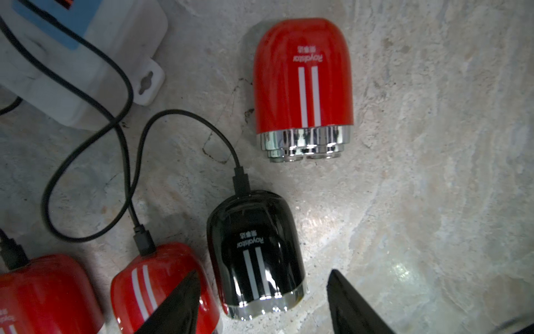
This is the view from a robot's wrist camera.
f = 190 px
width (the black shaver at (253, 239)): 2.1 inches
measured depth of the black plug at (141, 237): 4.6 inches
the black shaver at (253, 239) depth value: 4.0 inches
